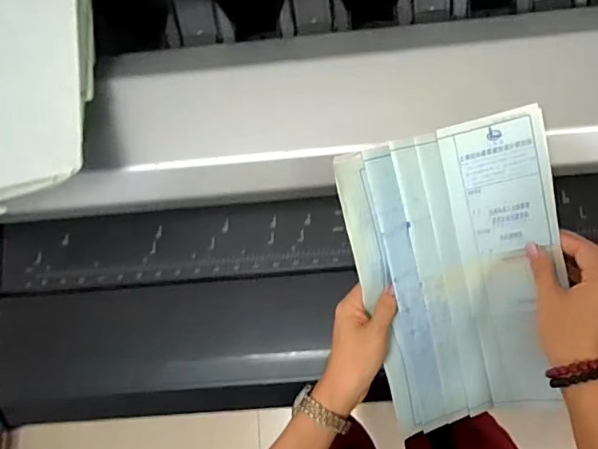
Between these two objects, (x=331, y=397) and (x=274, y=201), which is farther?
(x=274, y=201)

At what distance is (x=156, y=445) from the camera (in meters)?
1.717

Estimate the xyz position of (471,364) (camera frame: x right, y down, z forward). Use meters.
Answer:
(0.188, 0.152, 0.513)

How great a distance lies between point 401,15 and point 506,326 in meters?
0.424

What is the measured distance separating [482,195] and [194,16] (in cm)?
45.6

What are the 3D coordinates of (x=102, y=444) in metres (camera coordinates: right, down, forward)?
(-0.622, 0.715, 1.666)

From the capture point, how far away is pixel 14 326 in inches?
27.56

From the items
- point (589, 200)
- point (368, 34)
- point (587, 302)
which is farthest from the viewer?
point (368, 34)

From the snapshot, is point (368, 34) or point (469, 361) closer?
point (469, 361)

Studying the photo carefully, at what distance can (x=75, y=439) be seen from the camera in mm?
1630

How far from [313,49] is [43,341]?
0.522 m

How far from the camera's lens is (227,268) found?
2.164ft

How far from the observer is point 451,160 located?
0.500 m

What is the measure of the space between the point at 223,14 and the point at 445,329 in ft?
1.636

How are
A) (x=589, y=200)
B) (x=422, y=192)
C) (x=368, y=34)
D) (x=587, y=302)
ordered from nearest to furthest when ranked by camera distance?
(x=587, y=302) < (x=422, y=192) < (x=589, y=200) < (x=368, y=34)

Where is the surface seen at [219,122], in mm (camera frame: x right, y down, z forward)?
(-97, -129, 682)

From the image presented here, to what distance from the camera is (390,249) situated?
49.0 cm

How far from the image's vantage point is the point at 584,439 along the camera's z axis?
1.274 feet

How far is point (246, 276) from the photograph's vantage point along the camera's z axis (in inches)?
25.56

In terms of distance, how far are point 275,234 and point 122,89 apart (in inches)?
9.54

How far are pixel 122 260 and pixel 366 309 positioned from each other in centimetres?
35.0

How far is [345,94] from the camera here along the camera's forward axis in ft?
2.236

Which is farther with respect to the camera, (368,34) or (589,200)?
(368,34)
